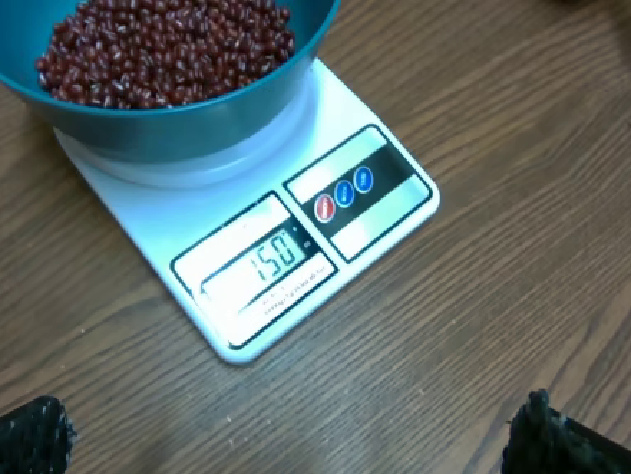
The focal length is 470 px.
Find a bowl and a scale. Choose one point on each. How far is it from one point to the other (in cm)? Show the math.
Bowl: pixel (0, 28), depth ≈ 20.8 cm
Scale: pixel (258, 221), depth ≈ 24.3 cm
Gap in the image plane ≈ 14.2 cm
Depth gap = 24.3 − 20.8 = 3.5 cm
Straight-line distance = √(gap in the image plane² + depth gap²) = √(14.2² + 3.5²) = 14.6 cm
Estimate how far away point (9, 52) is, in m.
0.210
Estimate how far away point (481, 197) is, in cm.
28.0
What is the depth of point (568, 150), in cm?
29.8
